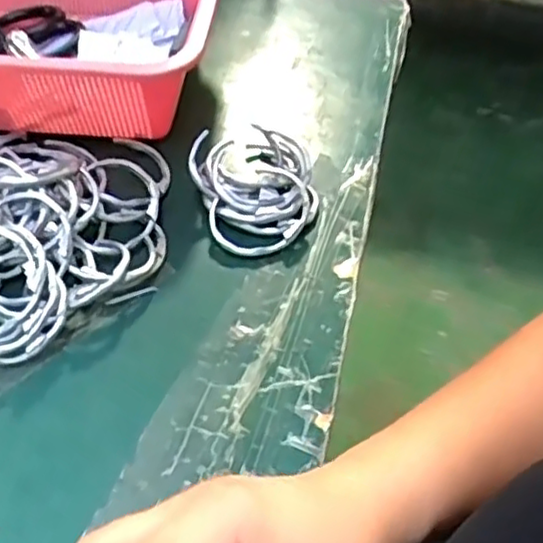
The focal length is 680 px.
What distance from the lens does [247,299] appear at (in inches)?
16.45

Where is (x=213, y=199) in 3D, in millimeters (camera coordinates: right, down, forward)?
(-39, -47, 451)

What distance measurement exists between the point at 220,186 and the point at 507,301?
1082 mm

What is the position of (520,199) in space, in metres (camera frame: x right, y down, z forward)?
(0.558, -0.159, 1.580)

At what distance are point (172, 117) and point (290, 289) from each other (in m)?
0.160

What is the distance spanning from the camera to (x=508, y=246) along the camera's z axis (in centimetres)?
153.3

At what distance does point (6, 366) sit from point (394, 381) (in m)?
0.937

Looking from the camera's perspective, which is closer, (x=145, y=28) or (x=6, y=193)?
(x=6, y=193)

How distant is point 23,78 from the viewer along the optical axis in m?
0.448

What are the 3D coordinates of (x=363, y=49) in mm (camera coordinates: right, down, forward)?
(77, -188, 600)

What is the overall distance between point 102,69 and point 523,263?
128.7 cm

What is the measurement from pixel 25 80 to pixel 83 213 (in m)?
0.103

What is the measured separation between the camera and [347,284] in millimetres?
426

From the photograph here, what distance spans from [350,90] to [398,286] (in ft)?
2.821

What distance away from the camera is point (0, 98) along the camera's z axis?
0.467 m

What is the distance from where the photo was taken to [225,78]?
1.865 ft

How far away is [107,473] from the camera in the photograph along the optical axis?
0.335 meters

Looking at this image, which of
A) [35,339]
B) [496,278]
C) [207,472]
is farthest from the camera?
[496,278]

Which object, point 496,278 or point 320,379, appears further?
point 496,278

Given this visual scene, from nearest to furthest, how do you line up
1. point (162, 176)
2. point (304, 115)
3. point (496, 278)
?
point (162, 176)
point (304, 115)
point (496, 278)

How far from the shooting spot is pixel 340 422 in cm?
115.4

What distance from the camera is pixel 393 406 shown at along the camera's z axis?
119.9cm

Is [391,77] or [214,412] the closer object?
[214,412]
